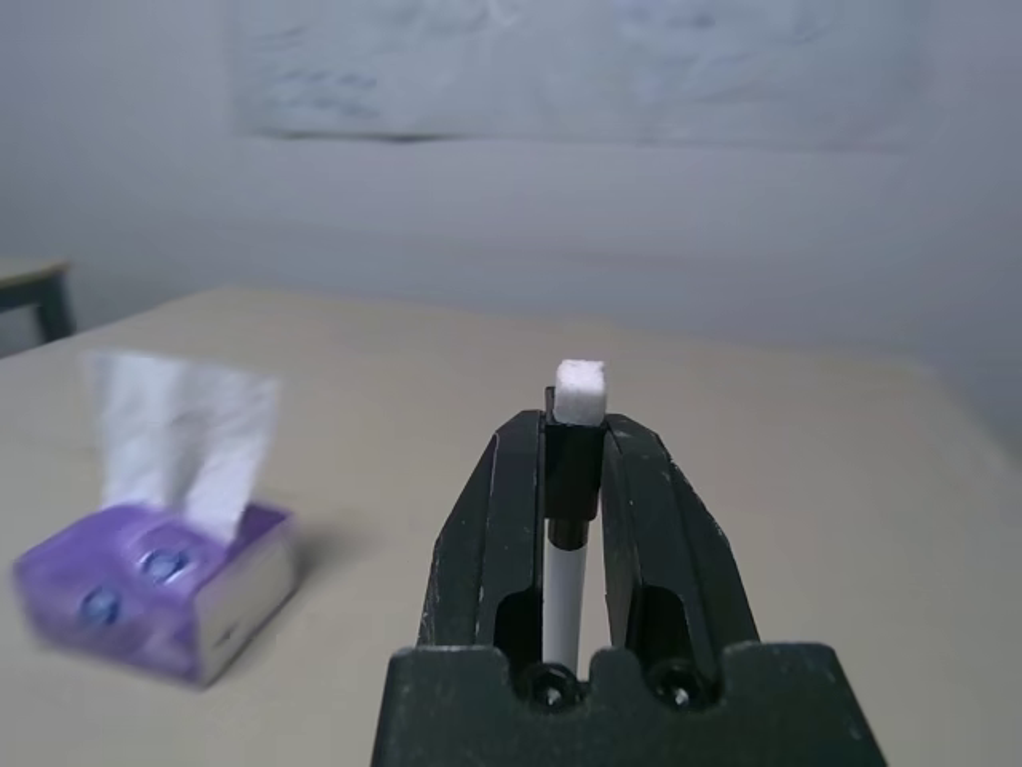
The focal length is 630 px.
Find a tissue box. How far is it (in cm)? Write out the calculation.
Location: (130, 587)
Edges: (154, 512), (154, 670)
Apparent span = 670 - 512 = 158 px
Real span: about 8.8 cm
Depth = focal length * real span / apparent span = 630 * 8.8 / 158 = 35.1 cm
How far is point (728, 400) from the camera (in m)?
0.767
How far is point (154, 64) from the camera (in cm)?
150.4
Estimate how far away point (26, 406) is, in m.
0.689
